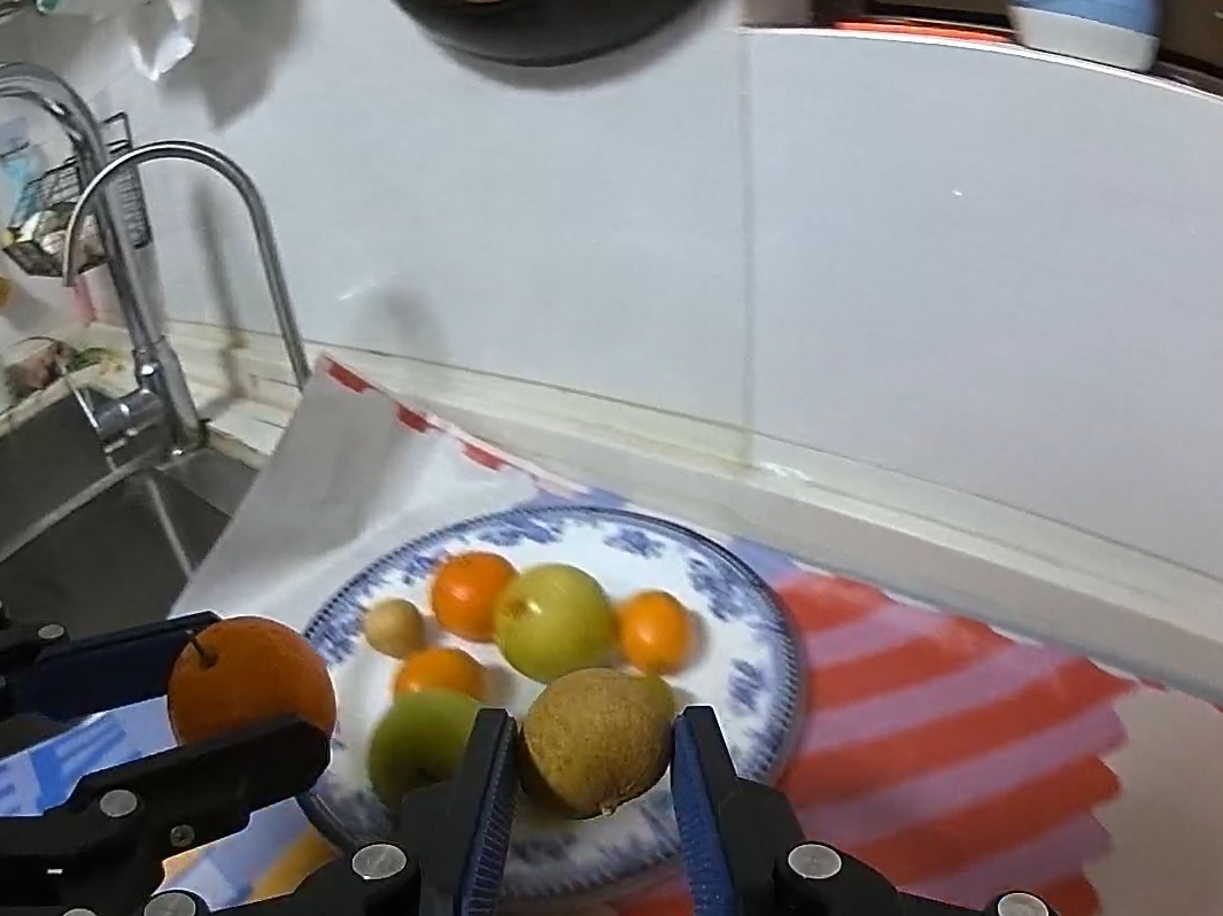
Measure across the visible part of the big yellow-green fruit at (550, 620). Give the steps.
Physical size: about 4.7 cm
Opposite edges: (494, 640), (609, 601)
Size in the image = sqrt((609 - 494)^2 + (640 - 601)^2) = 121 px
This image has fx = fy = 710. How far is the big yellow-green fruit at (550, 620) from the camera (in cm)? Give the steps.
Depth = focal length * physical size / size in the image = 710 * 4.7 / 121 = 27.6 cm
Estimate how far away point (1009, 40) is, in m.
0.189
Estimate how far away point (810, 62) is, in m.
0.213
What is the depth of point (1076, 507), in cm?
24.4
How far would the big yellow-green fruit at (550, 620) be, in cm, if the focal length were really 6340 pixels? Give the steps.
Depth = focal length * physical size / size in the image = 6340 * 4.7 / 121 = 246.3 cm
